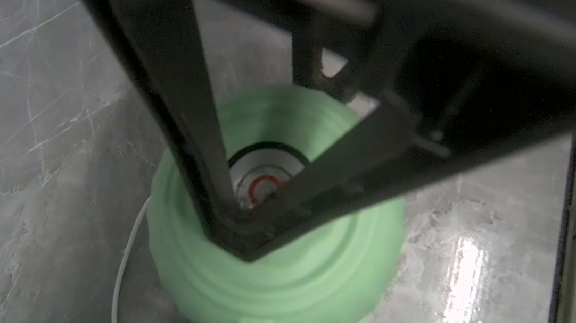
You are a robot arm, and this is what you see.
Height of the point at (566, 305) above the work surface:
0 mm
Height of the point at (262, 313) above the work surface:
105 mm
